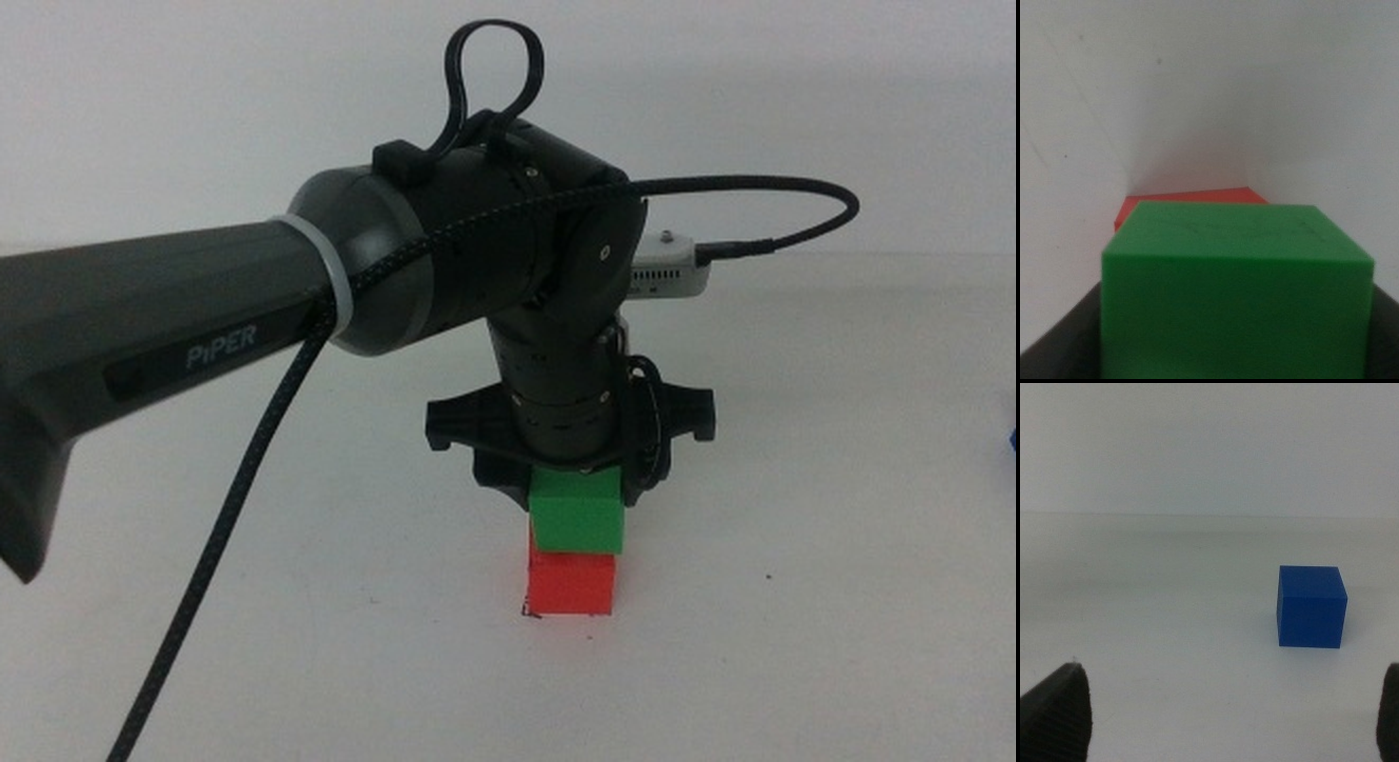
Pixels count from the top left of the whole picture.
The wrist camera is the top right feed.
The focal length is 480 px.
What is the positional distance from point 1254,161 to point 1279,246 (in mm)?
88

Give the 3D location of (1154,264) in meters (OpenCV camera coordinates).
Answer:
(-0.011, 0.015, 0.095)

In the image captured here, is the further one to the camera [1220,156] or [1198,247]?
[1220,156]

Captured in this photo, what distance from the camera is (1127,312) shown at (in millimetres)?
95

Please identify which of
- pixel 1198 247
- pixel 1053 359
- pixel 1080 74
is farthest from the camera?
pixel 1080 74

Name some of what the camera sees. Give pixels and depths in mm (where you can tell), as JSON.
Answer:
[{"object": "green cube", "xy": [1237, 284], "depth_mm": 97}, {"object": "red cube", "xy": [1229, 196]}]

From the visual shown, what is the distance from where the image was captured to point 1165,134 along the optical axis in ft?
0.612

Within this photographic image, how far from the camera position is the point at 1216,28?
0.604ft

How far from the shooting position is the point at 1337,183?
19.7 centimetres

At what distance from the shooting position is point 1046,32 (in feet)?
0.579

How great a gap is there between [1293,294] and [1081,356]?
0.140 feet

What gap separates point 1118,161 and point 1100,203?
18mm

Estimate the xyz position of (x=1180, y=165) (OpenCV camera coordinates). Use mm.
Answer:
(-11, -10, 189)

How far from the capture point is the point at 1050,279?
188 mm

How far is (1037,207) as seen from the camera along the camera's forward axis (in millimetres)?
184

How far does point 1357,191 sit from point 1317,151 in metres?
0.024

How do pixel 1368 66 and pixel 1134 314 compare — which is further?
pixel 1368 66

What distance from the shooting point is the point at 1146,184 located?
0.617 feet
